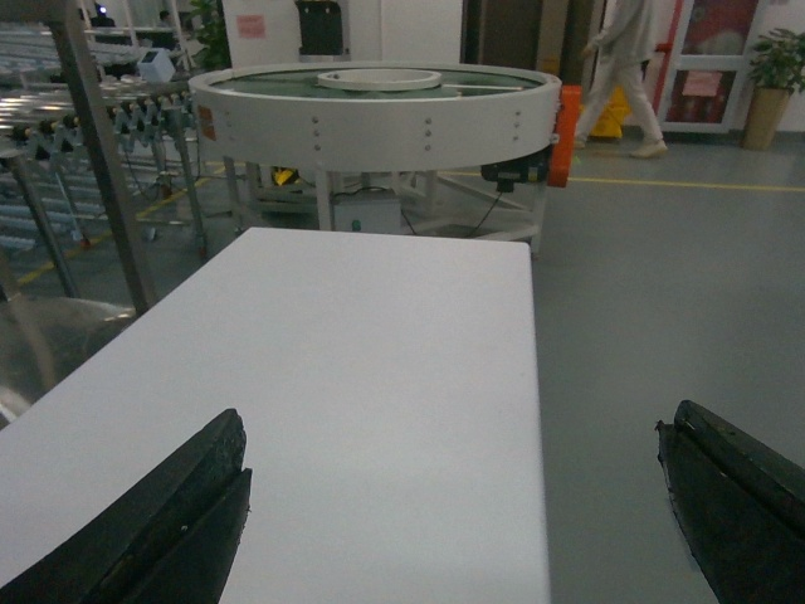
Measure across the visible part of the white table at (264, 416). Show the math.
Physical span ~ 48.9 cm
Edges: (22, 416), (538, 416)
Span in the image = 538 - 22 = 516 px
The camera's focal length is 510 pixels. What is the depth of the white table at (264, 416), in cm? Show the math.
Distance from the camera = focal length * physical span / span in the image = 510 * 48.9 / 516 = 48.3 cm
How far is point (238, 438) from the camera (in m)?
0.10
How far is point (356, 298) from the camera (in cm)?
68.1
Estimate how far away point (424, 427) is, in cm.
46.5
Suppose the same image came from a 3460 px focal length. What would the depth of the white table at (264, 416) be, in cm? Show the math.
Distance from the camera = focal length * physical span / span in the image = 3460 * 48.9 / 516 = 327.9 cm
